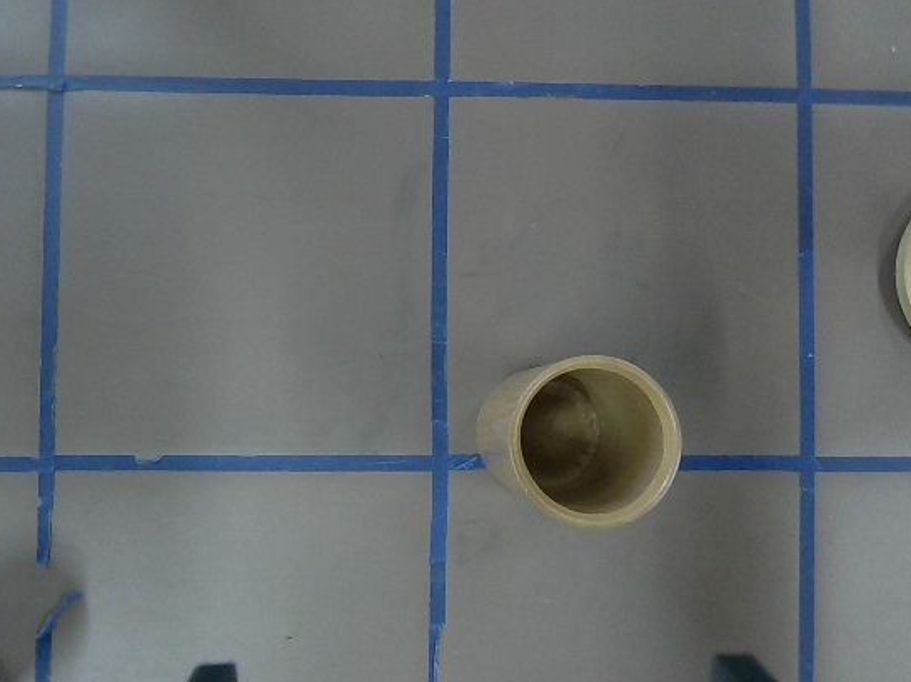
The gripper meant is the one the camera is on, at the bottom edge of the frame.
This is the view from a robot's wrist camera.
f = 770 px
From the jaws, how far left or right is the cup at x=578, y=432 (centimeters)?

9.0 centimeters right

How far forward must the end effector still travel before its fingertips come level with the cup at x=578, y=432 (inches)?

about 12.7 inches

